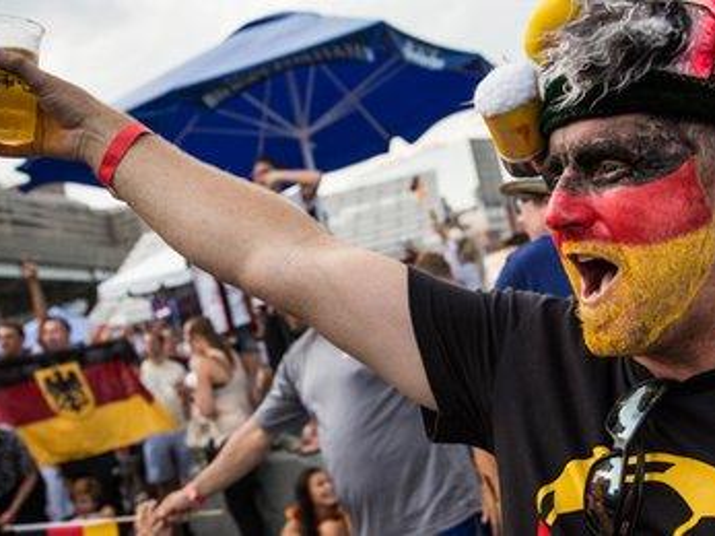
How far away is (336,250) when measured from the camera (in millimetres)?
1723

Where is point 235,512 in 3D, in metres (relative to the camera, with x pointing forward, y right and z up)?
(6.85, -0.87, -1.75)

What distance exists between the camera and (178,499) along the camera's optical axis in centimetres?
327

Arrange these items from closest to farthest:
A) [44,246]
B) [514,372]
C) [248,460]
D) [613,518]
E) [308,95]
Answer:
[613,518], [514,372], [248,460], [308,95], [44,246]

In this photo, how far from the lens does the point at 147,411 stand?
330 inches

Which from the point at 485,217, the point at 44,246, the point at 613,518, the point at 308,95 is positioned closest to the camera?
the point at 613,518

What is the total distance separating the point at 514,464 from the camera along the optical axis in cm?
154

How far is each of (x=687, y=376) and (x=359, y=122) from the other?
282 inches

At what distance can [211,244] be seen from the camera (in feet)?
5.70

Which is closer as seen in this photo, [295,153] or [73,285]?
[295,153]

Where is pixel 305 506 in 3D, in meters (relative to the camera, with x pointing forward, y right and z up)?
(5.46, -0.29, -1.37)

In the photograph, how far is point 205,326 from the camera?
7502mm

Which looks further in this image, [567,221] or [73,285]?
[73,285]

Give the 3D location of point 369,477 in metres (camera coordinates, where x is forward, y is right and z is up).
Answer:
(3.94, 0.05, -0.87)

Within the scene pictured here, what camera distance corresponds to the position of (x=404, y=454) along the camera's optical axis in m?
3.95

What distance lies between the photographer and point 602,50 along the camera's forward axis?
137 centimetres

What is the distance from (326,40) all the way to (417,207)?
667 inches

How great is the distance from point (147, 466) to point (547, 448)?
7616 mm

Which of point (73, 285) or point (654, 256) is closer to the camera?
point (654, 256)

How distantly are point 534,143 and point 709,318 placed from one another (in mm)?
407

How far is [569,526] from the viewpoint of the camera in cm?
142

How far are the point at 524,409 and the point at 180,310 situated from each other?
50.8ft

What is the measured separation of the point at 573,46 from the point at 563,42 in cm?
4
